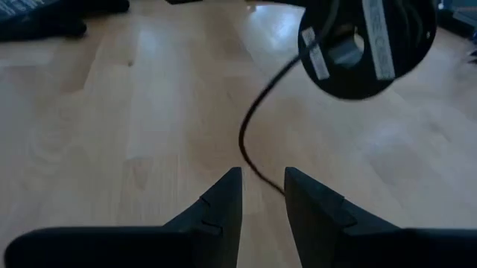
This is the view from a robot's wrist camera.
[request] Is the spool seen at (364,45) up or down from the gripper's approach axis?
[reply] Up
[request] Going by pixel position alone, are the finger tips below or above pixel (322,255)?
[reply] Above
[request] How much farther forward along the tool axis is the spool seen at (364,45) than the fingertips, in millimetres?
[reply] 45 millimetres
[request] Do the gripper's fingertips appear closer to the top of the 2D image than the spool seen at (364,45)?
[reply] No
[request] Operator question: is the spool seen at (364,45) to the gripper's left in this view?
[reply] No
